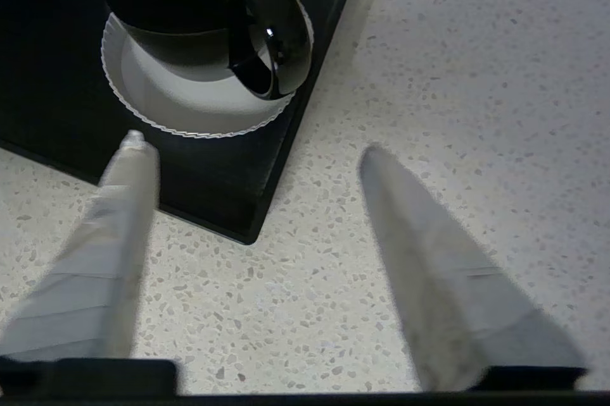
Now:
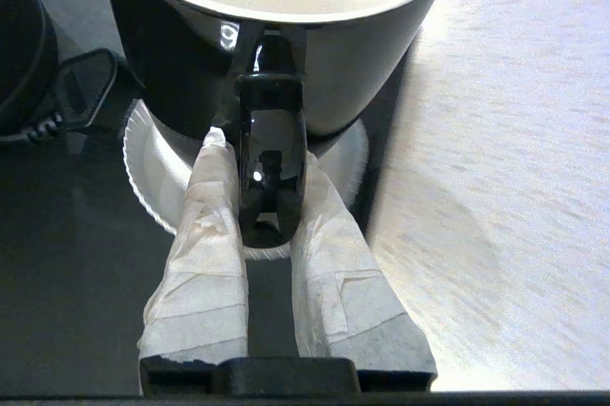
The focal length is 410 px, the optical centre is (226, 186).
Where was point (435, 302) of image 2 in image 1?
[398, 78]
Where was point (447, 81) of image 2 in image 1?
out of view
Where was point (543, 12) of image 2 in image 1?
out of view
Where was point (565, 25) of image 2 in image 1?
out of view
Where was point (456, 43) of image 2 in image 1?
out of view
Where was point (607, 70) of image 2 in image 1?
out of view
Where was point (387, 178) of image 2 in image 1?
out of view
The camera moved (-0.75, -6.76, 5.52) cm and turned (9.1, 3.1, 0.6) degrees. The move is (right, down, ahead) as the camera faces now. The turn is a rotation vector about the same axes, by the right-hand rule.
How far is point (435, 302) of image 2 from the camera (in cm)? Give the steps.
Same point in image 1: (398, 78)
Lens distortion: small
With the camera's turn undone = (398, 78) rotated by (-9.1, -3.1, -0.6) degrees = (367, 145)
Shift in y = 145 - 302 = -157 px
Pixels from centre = 145 - 186 = -41 px
Depth = (focal length * move down - pixels from centre * move ahead) / shift = (410 * (-6.76) - (-41) * 5.52) / (-157) = (-2771.6 - (-226.32)) / (-157) = -2545.28 / (-157) = 16.2 cm
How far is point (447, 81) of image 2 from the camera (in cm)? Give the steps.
Same point in image 1: out of view, so can't triangulate
Depth by eye: about 21.4 cm
